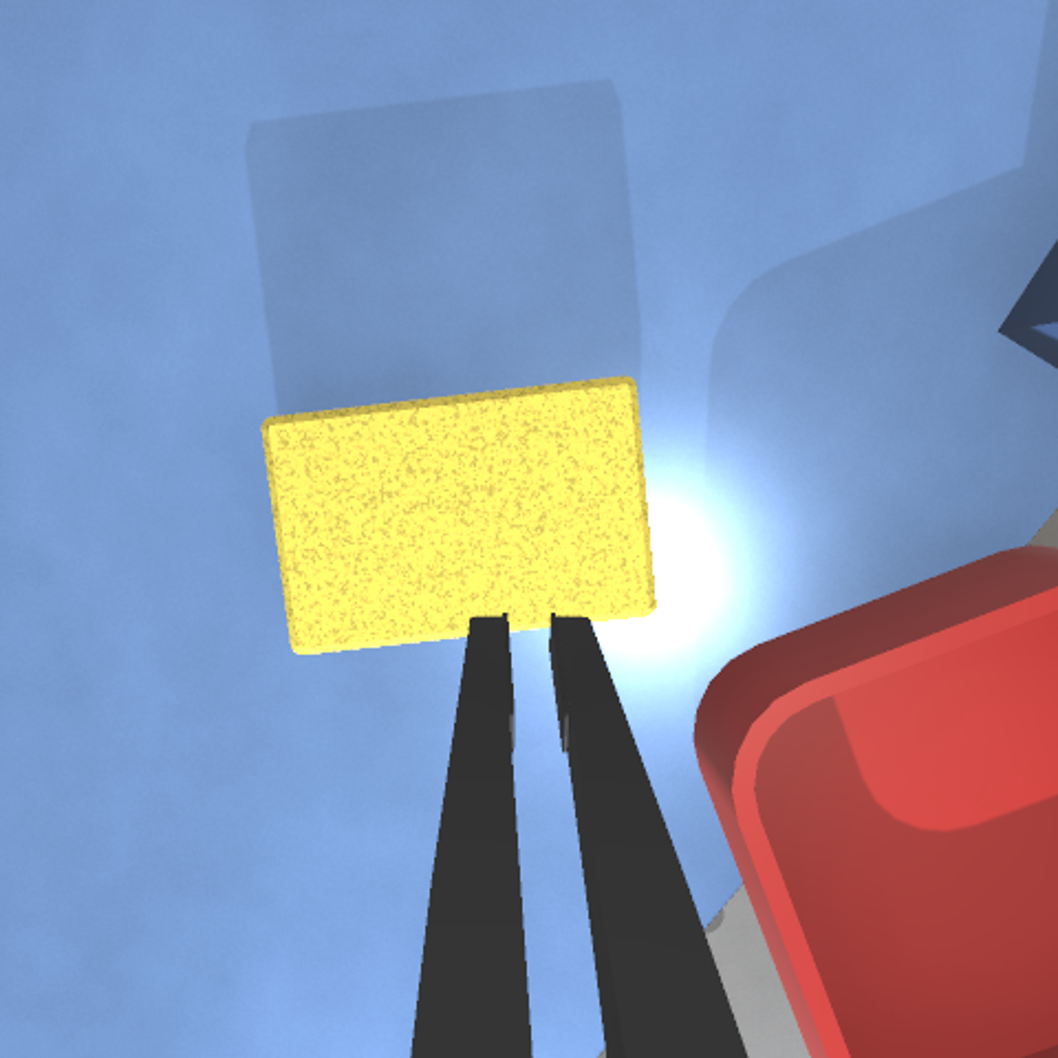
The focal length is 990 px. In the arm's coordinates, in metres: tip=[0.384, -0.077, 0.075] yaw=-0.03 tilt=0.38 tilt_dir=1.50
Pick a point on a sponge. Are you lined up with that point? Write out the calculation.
Sponge: at (461, 514)
Spot straight below the gripper: (502, 559)
Error right in the picture ~ -0.009 m
Error up in the picture ~ 0.011 m
Picture right, in the arm's axes = (cos(yaw), sin(yaw)) = (cos(-0.03), sin(-0.03)) = (1.000, -0.030)
Picture up, in the arm's axes = (-sin(yaw), cos(yaw)) = (0.030, 1.000)
Move = error right * picture right + error up * picture up = -0.009 * (1.000, -0.030) + 0.011 * (0.030, 1.000) = (-0.009, 0.011) m
Target = tip + move = (0.384, -0.077) + (-0.009, 0.011) = (0.375, -0.066) m
Distance to move = sqrt((-0.009)**2 + 0.011**2) = 0.014 m
Lined up (within 0.02 m)? 0.014 < 0.02, so yes
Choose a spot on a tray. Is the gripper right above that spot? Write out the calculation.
Tray: at (951, 812)
Spot straight below the gripper: (502, 559)
Error right in the picture ~ 0.118 m
Error up in the picture ~ -0.071 m
Picture right, in the arm's axes = (cos(yaw), sin(yaw)) = (cos(-0.03), sin(-0.03)) = (1.000, -0.030)
Picture up, in the arm's axes = (-sin(yaw), cos(yaw)) = (0.030, 1.000)
Move = error right * picture right + error up * picture up = 0.118 * (1.000, -0.030) + (-0.071) * (0.030, 1.000) = (0.116, -0.075) m
Target = tip + move = (0.384, -0.077) + (0.116, -0.075) = (0.500, -0.152) m
Distance to move = sqrt(0.116**2 + (-0.075)**2) = 0.138 m
Lined up (within 0.02 m)? 0.138 >= 0.02, so no
